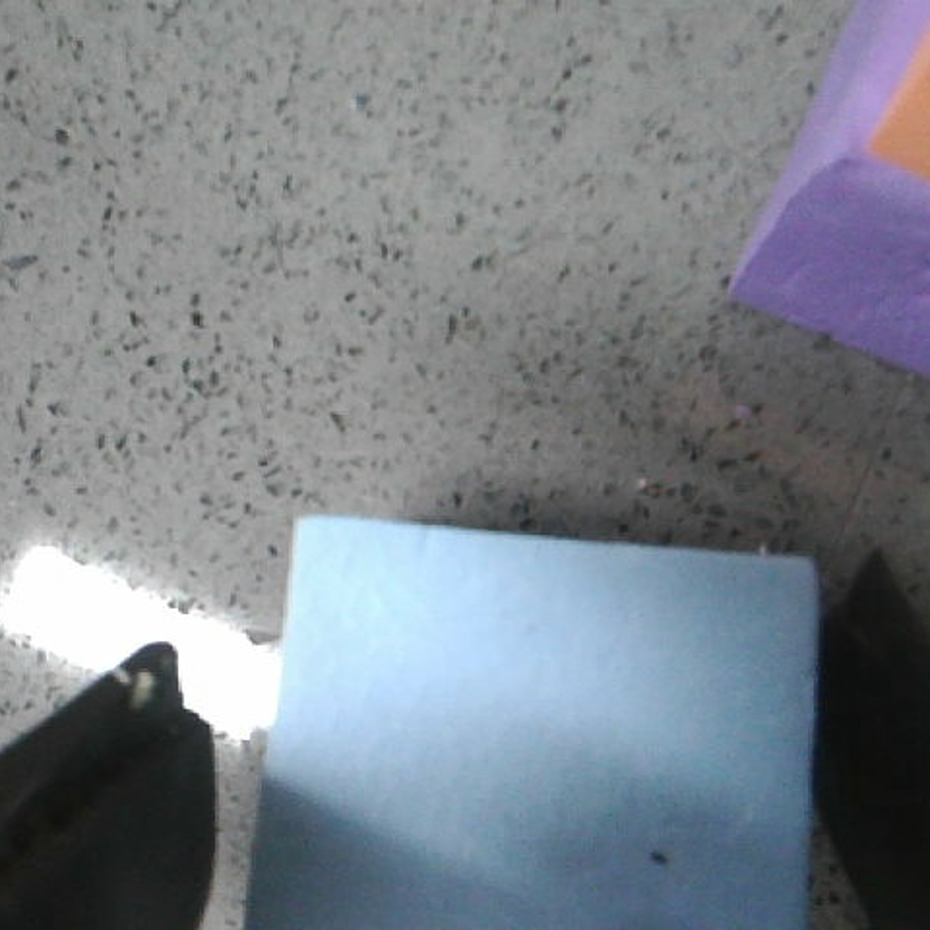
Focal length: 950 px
camera range to the smoother blue block - 10.3 cm.
side offset the smoother blue block - Right: 0.4 cm.
